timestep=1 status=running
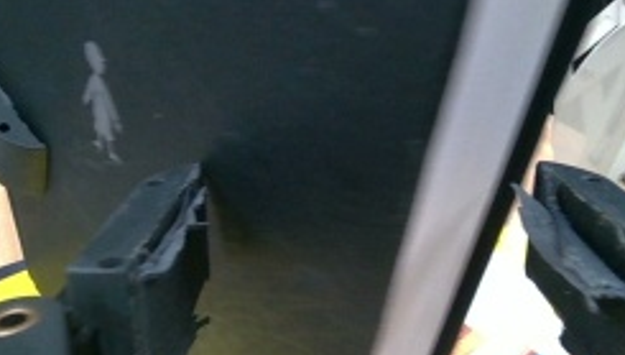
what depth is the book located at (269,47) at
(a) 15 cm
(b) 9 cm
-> b
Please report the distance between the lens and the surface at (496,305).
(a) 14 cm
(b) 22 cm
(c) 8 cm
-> b
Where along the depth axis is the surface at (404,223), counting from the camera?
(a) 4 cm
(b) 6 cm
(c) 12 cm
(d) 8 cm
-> d
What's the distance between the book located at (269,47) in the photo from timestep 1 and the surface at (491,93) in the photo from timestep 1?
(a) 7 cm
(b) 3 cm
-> b
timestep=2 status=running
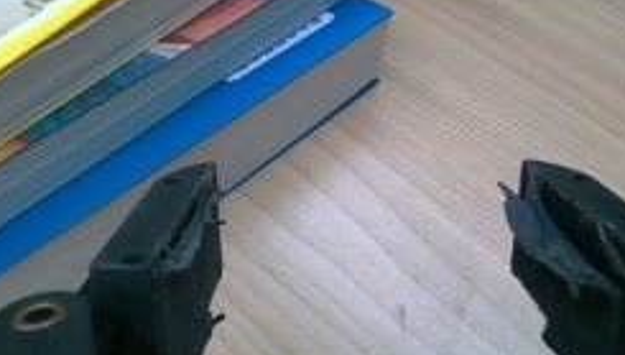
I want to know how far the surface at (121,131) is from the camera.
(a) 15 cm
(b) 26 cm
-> a
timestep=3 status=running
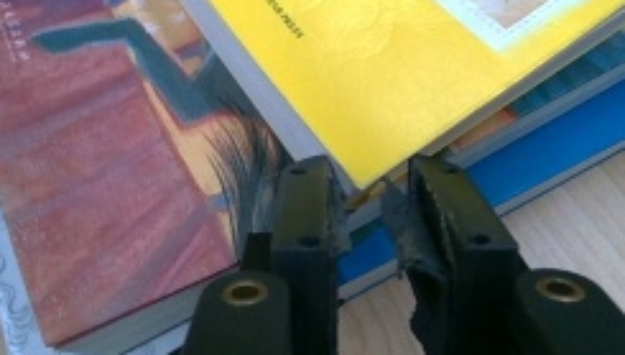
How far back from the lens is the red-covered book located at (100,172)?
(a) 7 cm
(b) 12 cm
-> b
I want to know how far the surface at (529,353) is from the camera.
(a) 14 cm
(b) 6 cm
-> b
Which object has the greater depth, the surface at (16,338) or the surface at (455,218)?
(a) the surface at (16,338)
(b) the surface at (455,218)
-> a
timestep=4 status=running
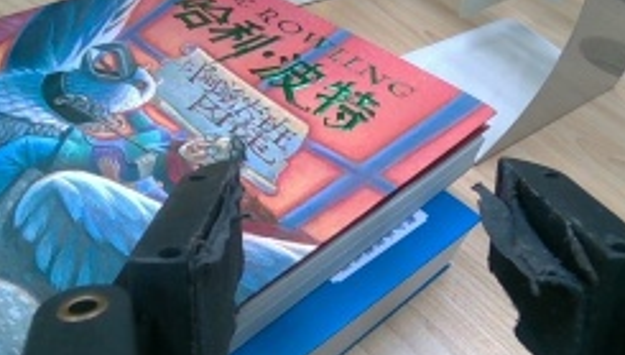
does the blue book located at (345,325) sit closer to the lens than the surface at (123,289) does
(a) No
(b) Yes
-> a
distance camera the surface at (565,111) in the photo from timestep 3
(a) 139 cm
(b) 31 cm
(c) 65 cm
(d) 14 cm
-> d
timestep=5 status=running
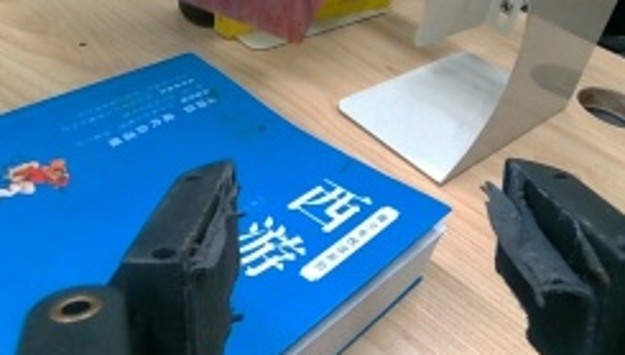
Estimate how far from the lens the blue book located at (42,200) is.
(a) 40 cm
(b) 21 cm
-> b
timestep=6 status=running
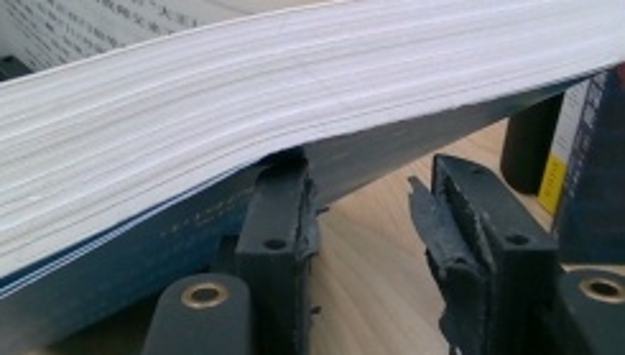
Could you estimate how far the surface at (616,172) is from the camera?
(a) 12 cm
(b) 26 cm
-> b
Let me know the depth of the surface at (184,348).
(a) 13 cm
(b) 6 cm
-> b
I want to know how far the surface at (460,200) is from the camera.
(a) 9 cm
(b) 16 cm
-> a
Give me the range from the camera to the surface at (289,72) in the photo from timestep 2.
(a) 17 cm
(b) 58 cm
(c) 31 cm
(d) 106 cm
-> a
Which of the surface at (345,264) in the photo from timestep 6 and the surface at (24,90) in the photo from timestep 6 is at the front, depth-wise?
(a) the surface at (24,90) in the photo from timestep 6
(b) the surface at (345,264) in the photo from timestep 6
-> a
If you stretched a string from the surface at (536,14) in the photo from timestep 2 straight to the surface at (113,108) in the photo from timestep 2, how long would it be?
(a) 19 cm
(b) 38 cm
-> a
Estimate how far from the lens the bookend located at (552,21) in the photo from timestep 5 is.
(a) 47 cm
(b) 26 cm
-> b
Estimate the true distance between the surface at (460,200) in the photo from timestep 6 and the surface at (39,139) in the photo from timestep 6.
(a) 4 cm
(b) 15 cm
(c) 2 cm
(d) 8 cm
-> d
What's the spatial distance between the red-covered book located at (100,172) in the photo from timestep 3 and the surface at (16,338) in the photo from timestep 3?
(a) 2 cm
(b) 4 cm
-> b
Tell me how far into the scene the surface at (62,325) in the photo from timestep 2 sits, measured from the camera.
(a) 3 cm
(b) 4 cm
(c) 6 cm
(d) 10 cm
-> c
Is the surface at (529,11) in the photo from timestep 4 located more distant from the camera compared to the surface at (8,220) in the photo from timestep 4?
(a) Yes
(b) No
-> a
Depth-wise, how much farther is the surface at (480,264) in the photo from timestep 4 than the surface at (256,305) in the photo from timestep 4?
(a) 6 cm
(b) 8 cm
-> b
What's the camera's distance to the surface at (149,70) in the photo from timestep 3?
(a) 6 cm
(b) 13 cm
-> b
